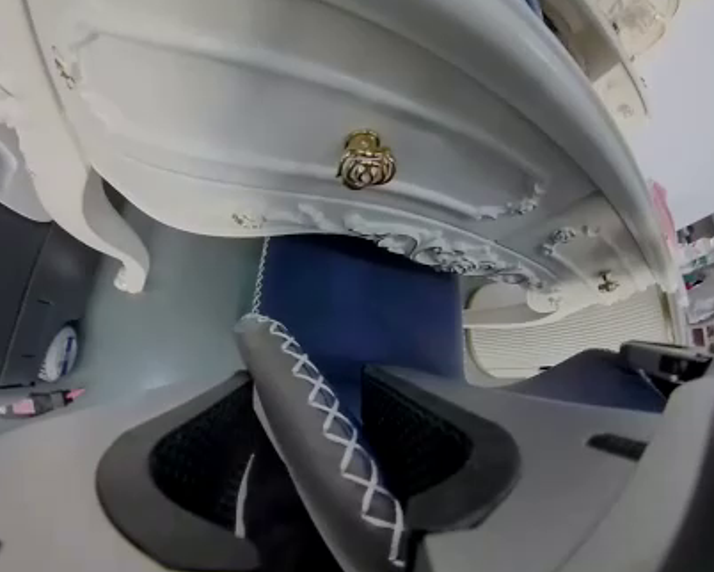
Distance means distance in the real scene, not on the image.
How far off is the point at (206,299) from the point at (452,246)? roughly 651 mm
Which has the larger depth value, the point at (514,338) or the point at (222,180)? The point at (514,338) is the more distant one.
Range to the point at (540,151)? Somewhere near 140 mm.
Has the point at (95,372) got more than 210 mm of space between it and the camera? yep
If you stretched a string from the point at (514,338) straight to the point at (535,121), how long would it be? My estimate is 1031 mm.
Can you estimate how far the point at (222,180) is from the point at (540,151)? Roughly 200 mm in a straight line.
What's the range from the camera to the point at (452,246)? I'd say 281 mm.
